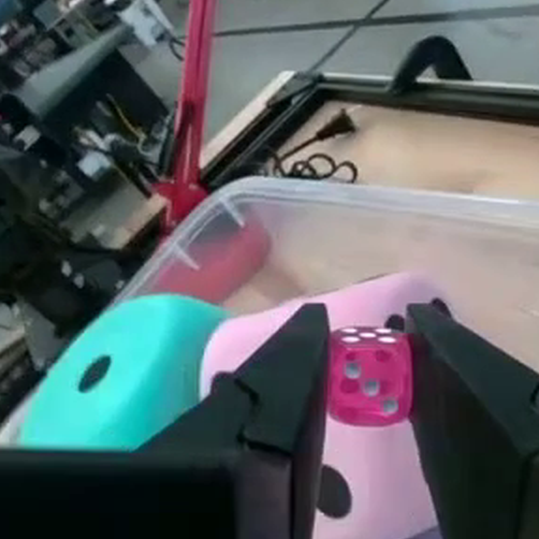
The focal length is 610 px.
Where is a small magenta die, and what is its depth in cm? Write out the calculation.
Location: (369, 399)
Edges: (370, 328), (370, 425)
Span in the image = 425 - 328 = 97 px
Real span ≈ 1.5 cm
Depth = focal length * real span / span in the image = 610 * 1.5 / 97 = 9.4 cm
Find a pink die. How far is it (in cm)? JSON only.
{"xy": [373, 495], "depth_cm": 17.5}
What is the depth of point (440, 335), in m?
0.090
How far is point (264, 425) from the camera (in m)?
0.063
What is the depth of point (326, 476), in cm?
18.3
